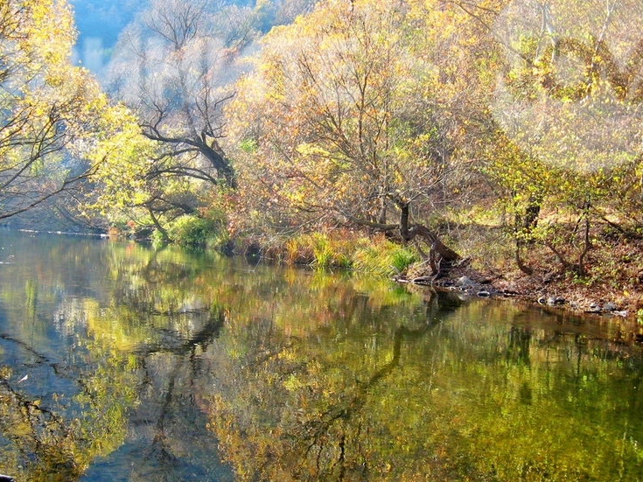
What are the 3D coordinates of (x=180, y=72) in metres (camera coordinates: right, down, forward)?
(-7.85, -9.40, 33.84)

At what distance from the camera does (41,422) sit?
6353 millimetres

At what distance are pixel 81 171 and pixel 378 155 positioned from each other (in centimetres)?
3589

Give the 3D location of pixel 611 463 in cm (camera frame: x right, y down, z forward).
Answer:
(284, 217, 613)

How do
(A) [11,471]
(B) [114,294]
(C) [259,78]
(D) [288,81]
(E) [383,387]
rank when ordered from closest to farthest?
(A) [11,471] < (E) [383,387] < (B) [114,294] < (D) [288,81] < (C) [259,78]

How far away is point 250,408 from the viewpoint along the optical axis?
23.8 feet

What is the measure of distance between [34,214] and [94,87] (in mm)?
42226

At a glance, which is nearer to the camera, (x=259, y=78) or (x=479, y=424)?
(x=479, y=424)

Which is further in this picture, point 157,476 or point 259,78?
point 259,78

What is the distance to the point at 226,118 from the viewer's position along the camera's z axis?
1234 inches

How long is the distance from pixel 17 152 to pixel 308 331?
8418 millimetres

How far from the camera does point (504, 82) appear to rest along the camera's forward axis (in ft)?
59.2

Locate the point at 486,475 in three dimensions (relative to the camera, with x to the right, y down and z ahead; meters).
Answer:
(1.51, 2.15, 5.70)

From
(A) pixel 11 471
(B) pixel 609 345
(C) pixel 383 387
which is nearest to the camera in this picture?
(A) pixel 11 471

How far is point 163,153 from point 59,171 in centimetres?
1642

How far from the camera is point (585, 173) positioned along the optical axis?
1472 centimetres

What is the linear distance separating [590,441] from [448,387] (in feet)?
7.11

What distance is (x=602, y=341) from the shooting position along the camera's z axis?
11.9 m

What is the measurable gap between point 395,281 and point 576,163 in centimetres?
859

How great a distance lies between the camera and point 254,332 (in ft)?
38.9

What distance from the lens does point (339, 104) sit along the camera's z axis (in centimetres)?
1790

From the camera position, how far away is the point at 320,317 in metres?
13.9
